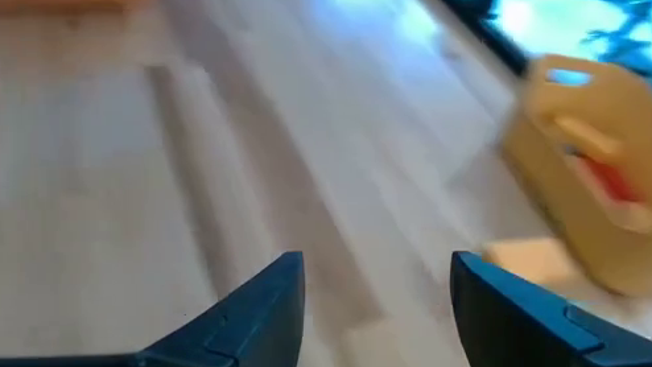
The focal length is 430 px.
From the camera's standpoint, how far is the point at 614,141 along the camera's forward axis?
0.40 meters

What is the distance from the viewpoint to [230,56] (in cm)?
35.8

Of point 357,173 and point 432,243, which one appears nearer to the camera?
point 432,243

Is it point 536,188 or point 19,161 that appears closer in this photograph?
point 19,161

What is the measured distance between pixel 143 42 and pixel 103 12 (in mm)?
46

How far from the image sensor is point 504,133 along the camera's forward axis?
0.38 meters

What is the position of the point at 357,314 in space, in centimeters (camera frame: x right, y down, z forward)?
(1.7, 7.2, 23.3)

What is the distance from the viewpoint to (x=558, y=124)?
39.4cm

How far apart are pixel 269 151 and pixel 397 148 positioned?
107mm

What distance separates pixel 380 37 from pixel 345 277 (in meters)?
0.31

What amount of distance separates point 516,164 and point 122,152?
309 mm

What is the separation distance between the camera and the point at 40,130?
0.25m

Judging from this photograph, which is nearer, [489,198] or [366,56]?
[489,198]

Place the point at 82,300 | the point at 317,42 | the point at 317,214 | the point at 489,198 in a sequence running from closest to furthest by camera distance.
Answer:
the point at 82,300 < the point at 317,214 < the point at 489,198 < the point at 317,42

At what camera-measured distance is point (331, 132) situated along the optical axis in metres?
0.33

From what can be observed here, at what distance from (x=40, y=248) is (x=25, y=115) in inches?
3.74

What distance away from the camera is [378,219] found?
286 mm

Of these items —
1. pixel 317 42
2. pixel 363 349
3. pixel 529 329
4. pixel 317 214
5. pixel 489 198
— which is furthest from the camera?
pixel 317 42

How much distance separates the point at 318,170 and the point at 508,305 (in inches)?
9.10

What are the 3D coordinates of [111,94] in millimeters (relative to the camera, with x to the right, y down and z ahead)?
(-141, -59, 289)

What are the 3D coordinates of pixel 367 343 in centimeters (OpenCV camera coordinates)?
(2.2, 8.5, 22.3)

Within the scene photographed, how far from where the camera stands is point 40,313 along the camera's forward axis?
0.616 feet

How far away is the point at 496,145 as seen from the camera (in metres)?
0.39
